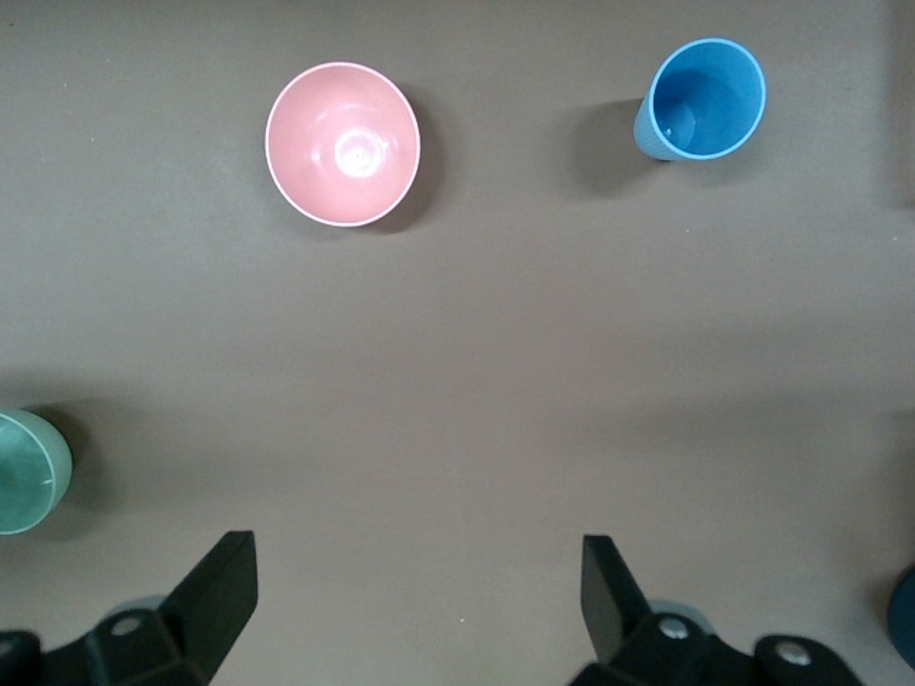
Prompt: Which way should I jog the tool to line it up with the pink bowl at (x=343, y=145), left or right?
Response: left

